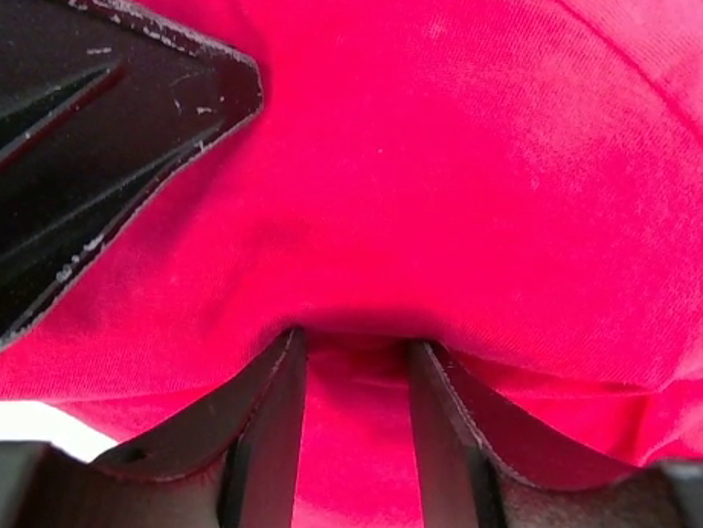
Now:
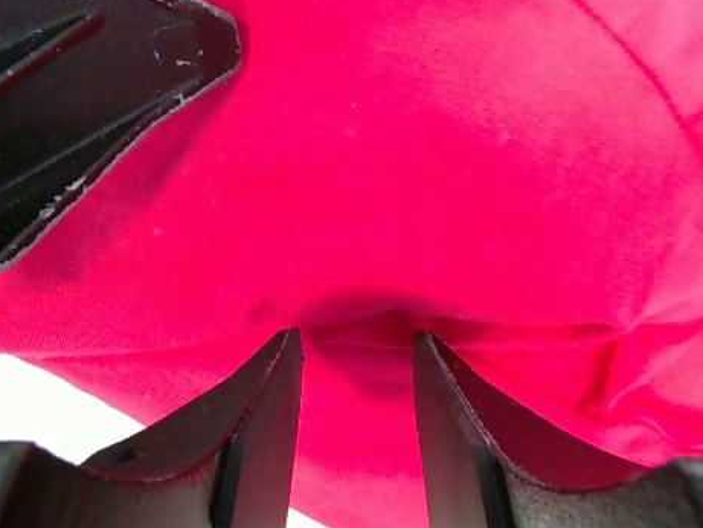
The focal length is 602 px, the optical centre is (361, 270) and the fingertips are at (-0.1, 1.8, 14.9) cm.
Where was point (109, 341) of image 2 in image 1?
[124, 384]
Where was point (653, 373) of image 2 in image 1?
[685, 428]
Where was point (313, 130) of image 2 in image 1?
[336, 176]
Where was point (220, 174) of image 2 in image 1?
[239, 220]
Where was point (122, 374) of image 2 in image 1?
[136, 416]
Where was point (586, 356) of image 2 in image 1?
[614, 408]
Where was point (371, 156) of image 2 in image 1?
[396, 203]
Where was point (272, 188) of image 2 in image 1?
[291, 235]
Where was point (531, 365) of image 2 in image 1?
[556, 414]
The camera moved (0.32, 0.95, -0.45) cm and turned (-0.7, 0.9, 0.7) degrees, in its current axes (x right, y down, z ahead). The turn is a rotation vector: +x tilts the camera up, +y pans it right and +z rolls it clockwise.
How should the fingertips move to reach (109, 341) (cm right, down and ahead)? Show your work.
Same point in image 1: (124, 384)
Lens distortion: small
With the camera's turn undone = (124, 384) rotated by (0.7, -0.9, -0.7) degrees = (115, 380)
Shift in y = 380 - 341 = 39 px
Pixels from centre = 380 - 270 = 110 px
Depth = (focal length * move down - pixels from centre * move ahead) / shift = (602 * 0.95 - 110 * (-0.45)) / 39 = (571.9 - (-49.5)) / 39 = 621.4 / 39 = 15.9 cm
Right of the camera = (x - centre x) * depth / focal length = (109 - 361) * 15.9 / 602 = -6.7 cm
Down from the camera = (y - centre y) * depth / focal length = (341 - 270) * 15.9 / 602 = 1.9 cm
From the fingertips = (right, down, depth) - fingertips = (-6.7, 1.9, 15.9) - (-0.1, 1.8, 14.9) = (-6.6, 0.1, 1.0) cm
Is that point where the fingertips would close? no
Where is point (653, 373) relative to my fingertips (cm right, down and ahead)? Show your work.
Same point in image 1: (685, 428)
Lens distortion: small
With the camera's turn undone = (685, 428) rotated by (0.7, -0.9, -0.7) degrees = (674, 415)
Shift in y = 415 - 373 = 42 px
Pixels from centre = 415 - 270 = 145 px
Depth = (focal length * move down - pixels from centre * move ahead) / shift = (602 * 0.95 - 145 * (-0.45)) / 42 = (571.9 - (-65.25)) / 42 = 637.15 / 42 = 15.2 cm
Right of the camera = (x - centre x) * depth / focal length = (653 - 361) * 15.2 / 602 = 7.4 cm
Down from the camera = (y - centre y) * depth / focal length = (373 - 270) * 15.2 / 602 = 2.6 cm
From the fingertips = (right, down, depth) - fingertips = (7.4, 2.6, 15.2) - (-0.1, 1.8, 14.9) = (7.5, 0.8, 0.3) cm
Is that point where the fingertips would close? no
